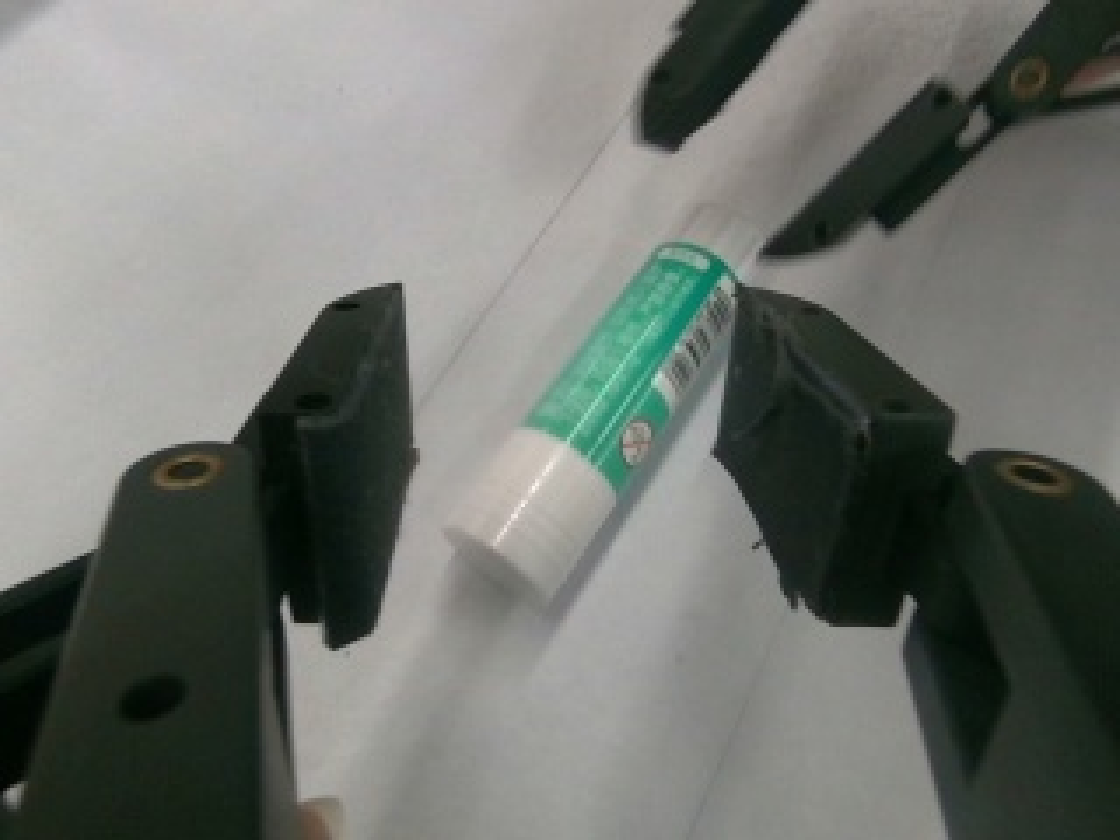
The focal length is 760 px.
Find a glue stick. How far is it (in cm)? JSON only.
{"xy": [537, 509], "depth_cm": 14.5}
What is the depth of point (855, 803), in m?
0.15
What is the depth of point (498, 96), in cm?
21.0
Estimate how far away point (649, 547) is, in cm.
16.7
